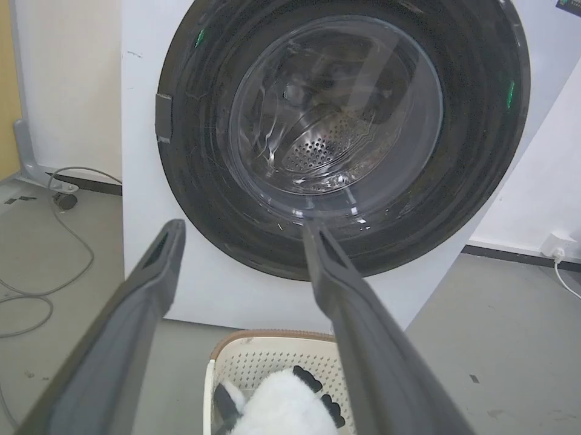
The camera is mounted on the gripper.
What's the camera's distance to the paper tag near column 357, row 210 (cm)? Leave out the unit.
not in frame
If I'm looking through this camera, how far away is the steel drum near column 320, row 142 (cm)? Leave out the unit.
50.4
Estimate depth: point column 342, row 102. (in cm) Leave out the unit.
46.7
